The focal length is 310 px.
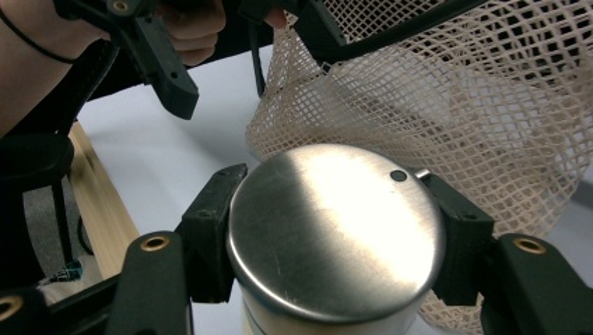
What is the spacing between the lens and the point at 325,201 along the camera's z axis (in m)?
0.064

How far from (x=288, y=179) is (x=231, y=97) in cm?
40.1

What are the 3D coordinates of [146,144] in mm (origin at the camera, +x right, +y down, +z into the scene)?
(-179, -27, 361)

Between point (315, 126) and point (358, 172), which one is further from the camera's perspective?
point (315, 126)

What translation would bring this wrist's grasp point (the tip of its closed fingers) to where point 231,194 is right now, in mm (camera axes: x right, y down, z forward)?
(-24, 0, -39)

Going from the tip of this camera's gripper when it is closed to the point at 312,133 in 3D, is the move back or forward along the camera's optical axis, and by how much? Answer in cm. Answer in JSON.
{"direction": "forward", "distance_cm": 19.1}

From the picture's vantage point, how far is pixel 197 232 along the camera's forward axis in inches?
2.47

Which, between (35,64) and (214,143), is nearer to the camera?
(35,64)

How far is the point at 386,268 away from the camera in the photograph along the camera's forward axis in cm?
5.3

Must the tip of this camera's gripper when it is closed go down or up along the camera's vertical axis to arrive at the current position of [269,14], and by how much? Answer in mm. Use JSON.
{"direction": "up", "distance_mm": 100}

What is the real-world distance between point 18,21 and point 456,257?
298 mm

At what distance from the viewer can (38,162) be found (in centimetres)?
30.3

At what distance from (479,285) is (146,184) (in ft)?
1.011

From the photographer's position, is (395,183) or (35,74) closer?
(395,183)

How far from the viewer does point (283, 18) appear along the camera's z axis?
0.619 ft

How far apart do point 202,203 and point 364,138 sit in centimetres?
24.8

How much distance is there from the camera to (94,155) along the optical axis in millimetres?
362

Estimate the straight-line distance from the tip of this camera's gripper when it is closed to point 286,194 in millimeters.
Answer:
48

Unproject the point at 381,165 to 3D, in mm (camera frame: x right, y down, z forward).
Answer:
(20, 0, 71)

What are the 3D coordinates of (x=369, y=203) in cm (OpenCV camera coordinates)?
(1.5, 0.8, 6.4)

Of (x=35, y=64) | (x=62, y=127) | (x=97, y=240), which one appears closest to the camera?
(x=35, y=64)

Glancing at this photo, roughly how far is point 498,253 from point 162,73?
12.3 centimetres

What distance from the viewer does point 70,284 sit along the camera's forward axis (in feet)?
0.980

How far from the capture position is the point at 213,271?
0.065m

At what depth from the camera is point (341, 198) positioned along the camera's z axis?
0.064 metres

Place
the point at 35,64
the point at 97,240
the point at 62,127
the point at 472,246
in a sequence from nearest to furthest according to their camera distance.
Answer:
the point at 472,246 < the point at 35,64 < the point at 97,240 < the point at 62,127

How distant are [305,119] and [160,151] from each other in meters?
0.174
